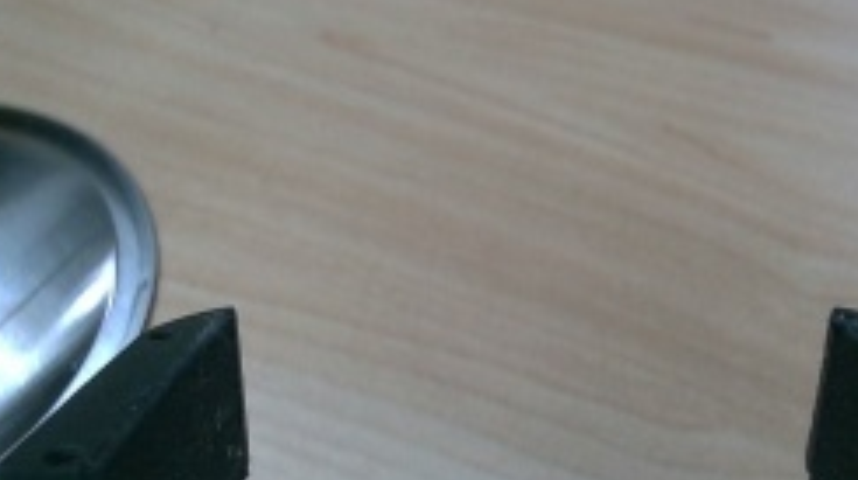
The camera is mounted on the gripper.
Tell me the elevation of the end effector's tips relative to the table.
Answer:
60 millimetres
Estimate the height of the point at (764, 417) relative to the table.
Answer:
0 millimetres
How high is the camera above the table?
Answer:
158 millimetres
